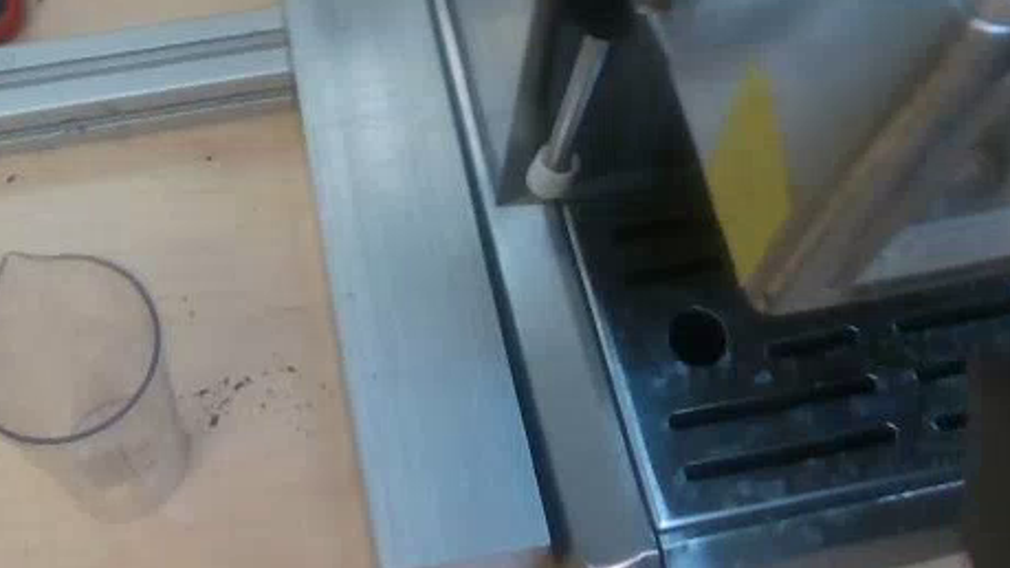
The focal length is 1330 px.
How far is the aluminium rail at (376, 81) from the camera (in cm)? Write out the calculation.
Physical size ≈ 5.1 cm
Endpoints: (297, 95), (440, 71)
Apparent size = √((440 − 297)² + (95 − 71)²) = 145 px
Distance = focal length × physical size / apparent size = 1330 × 5.1 / 145 = 46.8 cm
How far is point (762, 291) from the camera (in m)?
0.23
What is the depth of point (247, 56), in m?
0.49
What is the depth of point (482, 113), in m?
0.45
